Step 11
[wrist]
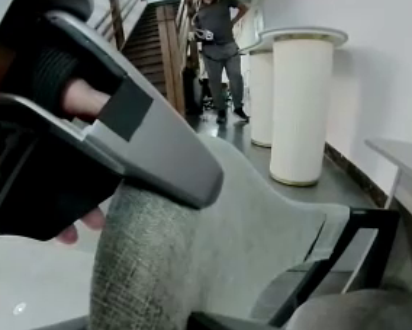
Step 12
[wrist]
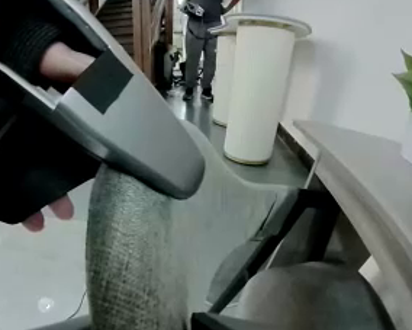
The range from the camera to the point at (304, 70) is 1.45 m.
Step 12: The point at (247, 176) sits 1.16 m from the camera.
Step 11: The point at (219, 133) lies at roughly 2.41 m from the camera.
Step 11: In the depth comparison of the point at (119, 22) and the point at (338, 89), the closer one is the point at (338, 89).
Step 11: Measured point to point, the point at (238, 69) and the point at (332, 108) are 1.45 m apart.
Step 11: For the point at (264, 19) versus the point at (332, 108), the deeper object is the point at (264, 19).
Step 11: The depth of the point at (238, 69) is 2.65 m.
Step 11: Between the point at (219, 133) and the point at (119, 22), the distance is 3.41 m.
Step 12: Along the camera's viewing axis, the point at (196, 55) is 2.67 m out.
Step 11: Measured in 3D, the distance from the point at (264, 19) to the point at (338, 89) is 2.92 m.
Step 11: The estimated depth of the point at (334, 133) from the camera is 1.50 m.
